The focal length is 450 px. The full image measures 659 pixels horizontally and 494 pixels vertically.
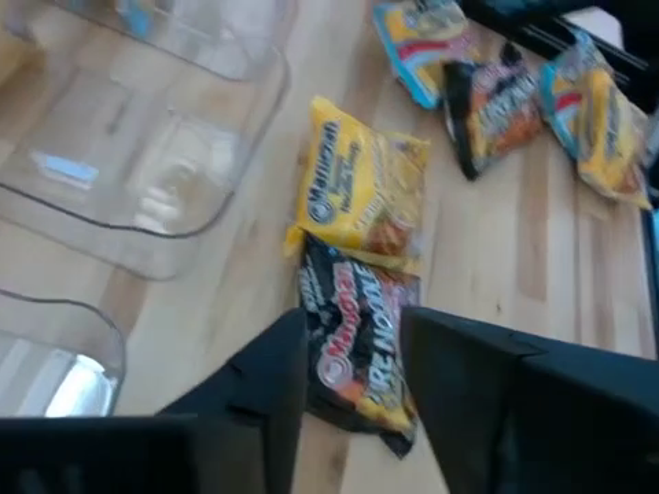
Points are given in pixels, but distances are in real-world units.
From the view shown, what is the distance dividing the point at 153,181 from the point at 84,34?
6.14 inches

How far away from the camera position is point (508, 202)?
488mm

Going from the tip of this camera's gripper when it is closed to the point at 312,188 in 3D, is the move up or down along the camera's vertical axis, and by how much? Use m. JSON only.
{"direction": "up", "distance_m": 0.069}

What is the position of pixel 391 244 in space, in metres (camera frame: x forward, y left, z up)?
(0.367, -0.051, 0.002)

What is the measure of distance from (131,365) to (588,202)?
52.0 cm

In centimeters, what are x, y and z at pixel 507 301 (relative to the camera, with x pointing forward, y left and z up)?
(43.4, -17.1, -5.2)

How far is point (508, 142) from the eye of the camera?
48.1cm

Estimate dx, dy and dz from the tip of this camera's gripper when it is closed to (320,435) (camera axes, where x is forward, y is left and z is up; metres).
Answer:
(0.212, 0.012, -0.117)

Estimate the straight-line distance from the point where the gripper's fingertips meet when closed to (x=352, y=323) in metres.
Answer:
0.204

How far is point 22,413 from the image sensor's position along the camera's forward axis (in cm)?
26.1

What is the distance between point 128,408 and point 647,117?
2.231 feet

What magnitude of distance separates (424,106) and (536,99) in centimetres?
14.1

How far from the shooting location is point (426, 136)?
1.585ft

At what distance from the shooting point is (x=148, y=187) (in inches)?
13.70

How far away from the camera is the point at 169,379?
0.300 metres

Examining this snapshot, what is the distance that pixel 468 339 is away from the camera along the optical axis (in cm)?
7.5

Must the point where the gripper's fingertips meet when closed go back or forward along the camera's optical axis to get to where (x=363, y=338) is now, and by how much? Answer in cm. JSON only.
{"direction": "forward", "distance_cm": 19.8}

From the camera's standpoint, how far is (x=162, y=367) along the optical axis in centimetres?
30.1

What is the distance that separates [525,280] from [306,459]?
280mm

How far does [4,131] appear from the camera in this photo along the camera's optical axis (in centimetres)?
32.3

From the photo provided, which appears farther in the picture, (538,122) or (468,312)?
(538,122)

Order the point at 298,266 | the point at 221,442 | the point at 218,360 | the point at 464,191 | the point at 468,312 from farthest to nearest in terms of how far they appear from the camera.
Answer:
1. the point at 464,191
2. the point at 468,312
3. the point at 298,266
4. the point at 218,360
5. the point at 221,442

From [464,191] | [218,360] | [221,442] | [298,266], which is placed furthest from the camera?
[464,191]

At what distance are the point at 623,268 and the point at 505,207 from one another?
0.161 meters

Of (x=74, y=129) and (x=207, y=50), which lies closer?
(x=74, y=129)

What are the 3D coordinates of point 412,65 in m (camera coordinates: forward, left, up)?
(0.466, -0.086, 0.189)
